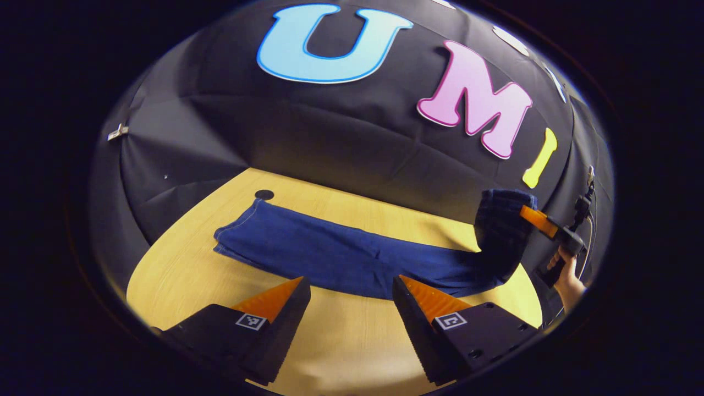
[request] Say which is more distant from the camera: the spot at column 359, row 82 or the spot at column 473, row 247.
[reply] The spot at column 473, row 247 is more distant.
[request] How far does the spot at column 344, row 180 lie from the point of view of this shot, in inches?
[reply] Roughly 19.8 inches from the viewpoint.
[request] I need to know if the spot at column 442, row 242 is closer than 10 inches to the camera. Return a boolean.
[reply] false
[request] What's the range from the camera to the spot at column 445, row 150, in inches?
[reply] 14.8 inches from the camera.
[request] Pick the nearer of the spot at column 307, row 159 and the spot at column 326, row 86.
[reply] the spot at column 326, row 86
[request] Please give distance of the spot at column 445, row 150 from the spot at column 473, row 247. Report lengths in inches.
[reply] ~14.5 inches
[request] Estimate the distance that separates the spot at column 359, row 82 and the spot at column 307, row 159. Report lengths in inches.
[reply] Just about 10.4 inches.
